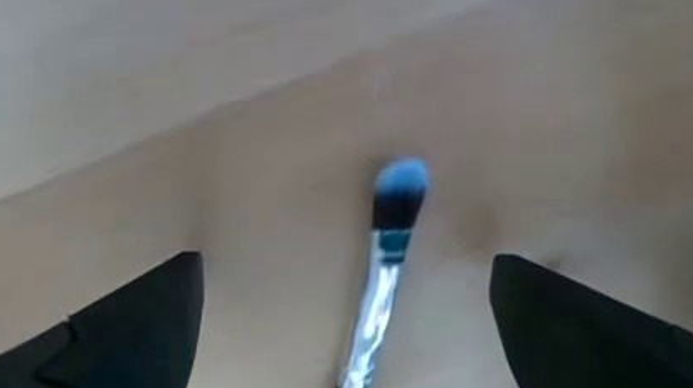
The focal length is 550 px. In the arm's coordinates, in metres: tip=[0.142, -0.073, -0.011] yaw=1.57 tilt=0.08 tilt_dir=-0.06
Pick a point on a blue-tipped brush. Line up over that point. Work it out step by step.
Blue-tipped brush: pixel (374, 304)
Spot straight below the gripper: (352, 258)
Offset right in the image ≈ 0.005 m
Offset up in the image ≈ -0.011 m
Image right, in the arm's axes = (cos(yaw), sin(yaw)) = (cos(1.57), sin(1.57)) = (0.001, 1.000)
Image up, in the arm's axes = (-sin(yaw), cos(yaw)) = (-1.000, 0.001)
Move = offset right * image right + offset up * image up = 0.005 * (0.001, 1.000) + (-0.011) * (-1.000, 0.001) = (0.011, 0.005) m
Goal = tip + move = (0.142, -0.073) + (0.011, 0.005) = (0.153, -0.068) m
Length of the move = sqrt(0.011^2 + 0.005^2) = 0.012 m
Lined up already (within 0.02 m)? 0.012 < 0.02, so yes
